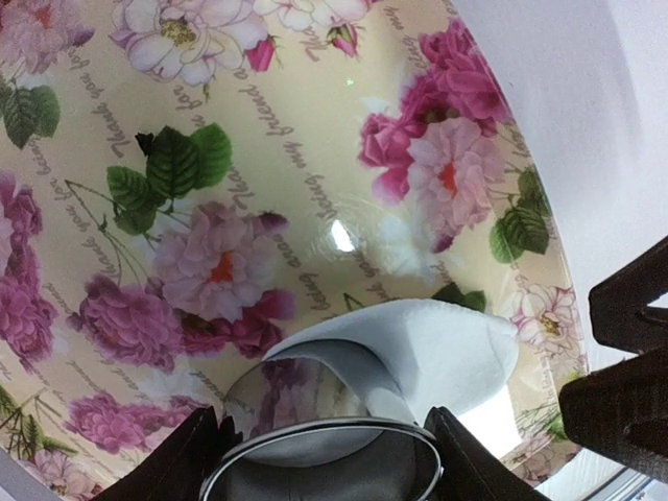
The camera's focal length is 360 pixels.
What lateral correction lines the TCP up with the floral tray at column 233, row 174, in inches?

Left 0.9 inches.

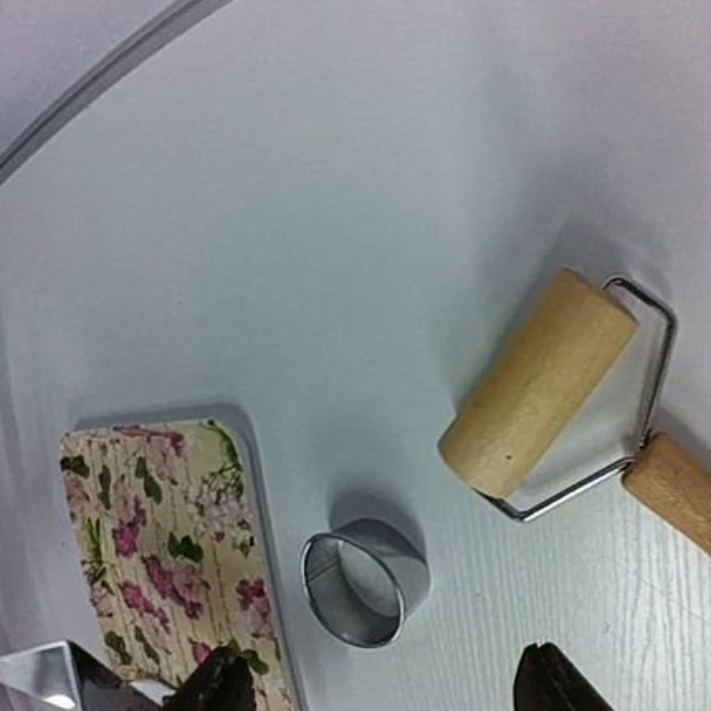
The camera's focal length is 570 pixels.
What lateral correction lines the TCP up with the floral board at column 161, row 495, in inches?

Left 6.4 inches.

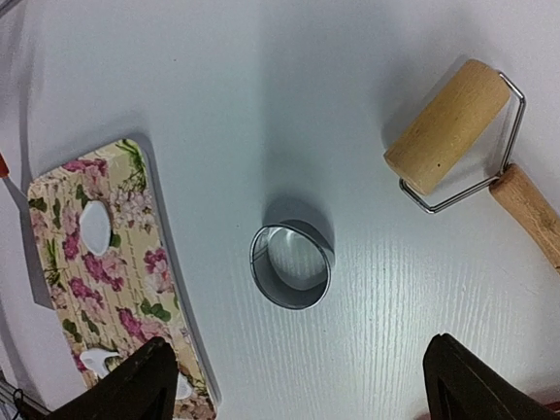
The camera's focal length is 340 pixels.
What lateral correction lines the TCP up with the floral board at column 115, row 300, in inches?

Left 8.0 inches.

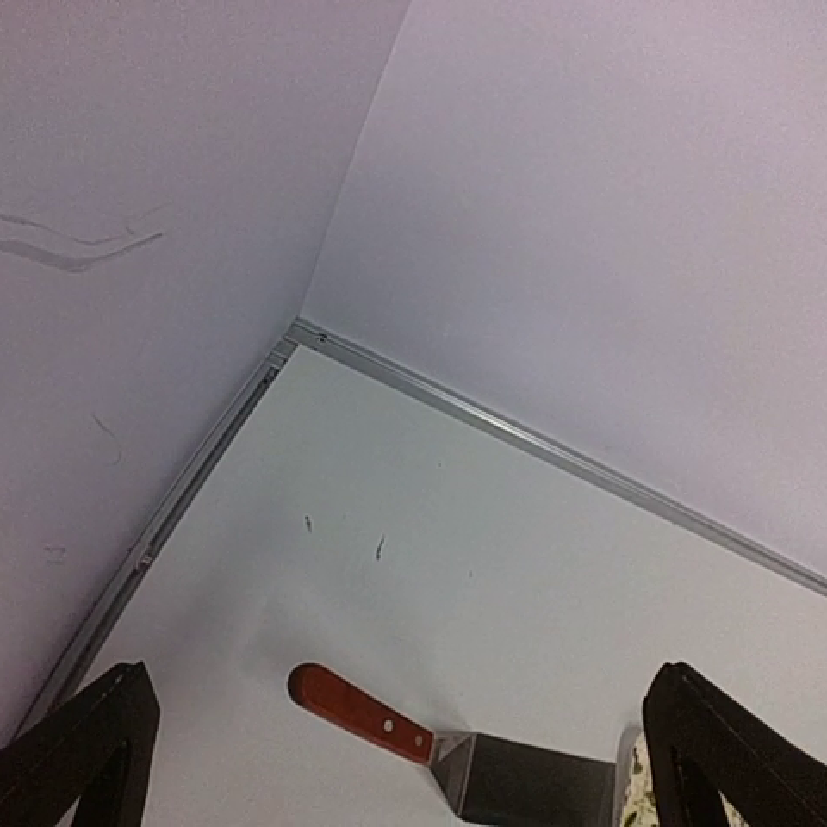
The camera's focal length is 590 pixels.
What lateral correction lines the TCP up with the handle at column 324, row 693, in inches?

Left 1.8 inches.

